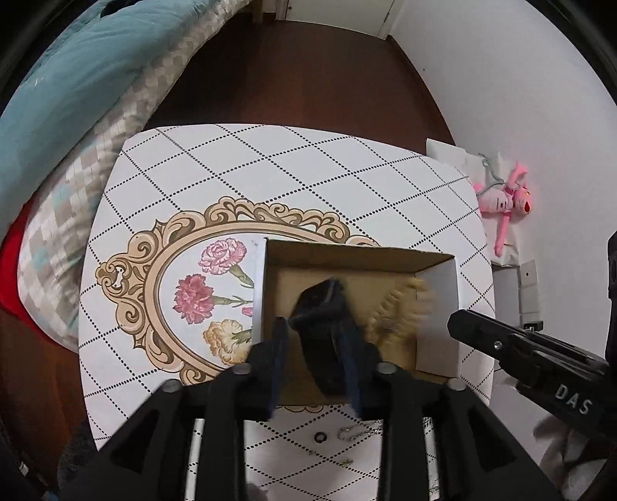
Operator: What's the distance from my viewpoint to the spot at pixel (142, 229) (cm)?
Robot: 21.7
Operator: how much further back is the spot at pixel (456, 178) compared to the spot at pixel (372, 278)
In cm, please.
Robot: 7.5
Operator: Which object has the greater depth, the spot at pixel (129, 318) or the spot at pixel (260, 401)?
Robot: spot at pixel (129, 318)
Operator: What's farther from the viewpoint: the spot at pixel (414, 268) or the spot at pixel (461, 276)?
Robot: spot at pixel (461, 276)
